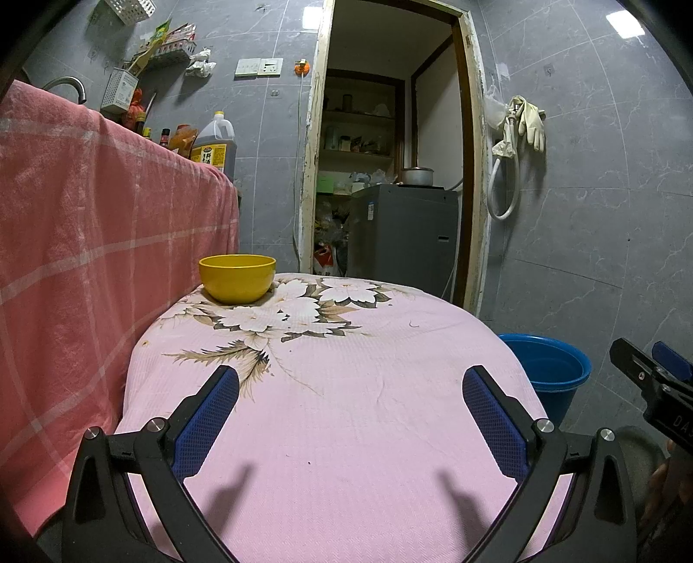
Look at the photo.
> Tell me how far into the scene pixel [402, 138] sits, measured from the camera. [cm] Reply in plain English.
Seen from the camera, pixel [402, 138] lies at a depth of 195.2 cm.
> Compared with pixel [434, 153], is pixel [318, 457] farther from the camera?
no
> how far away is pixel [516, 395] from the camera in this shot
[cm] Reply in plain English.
From the look of it, pixel [516, 395] is 20.6 cm from the camera.
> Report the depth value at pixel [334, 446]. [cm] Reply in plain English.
Pixel [334, 446] has a depth from the camera of 14.6 cm.
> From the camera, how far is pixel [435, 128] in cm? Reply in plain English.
From the viewpoint of this photo, pixel [435, 128] is 154.7 cm away.
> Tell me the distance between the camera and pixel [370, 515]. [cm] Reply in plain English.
The range from the camera to pixel [370, 515] is 9.8 cm.
